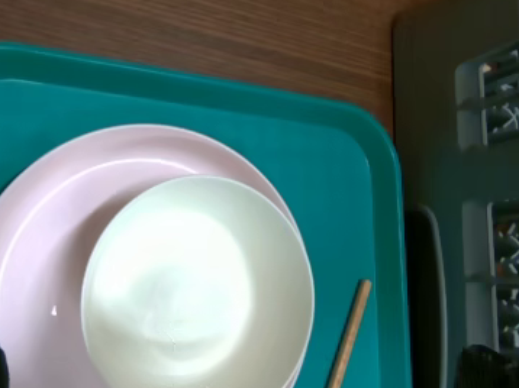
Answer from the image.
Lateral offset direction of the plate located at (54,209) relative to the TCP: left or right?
Left
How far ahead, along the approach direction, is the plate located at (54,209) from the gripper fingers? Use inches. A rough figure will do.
6 in
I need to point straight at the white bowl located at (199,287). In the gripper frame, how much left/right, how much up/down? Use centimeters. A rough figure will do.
Left 2 cm and down 9 cm
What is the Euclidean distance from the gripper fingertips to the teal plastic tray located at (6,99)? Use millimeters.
207 mm
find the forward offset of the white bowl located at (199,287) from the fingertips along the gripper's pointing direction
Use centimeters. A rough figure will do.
15 cm
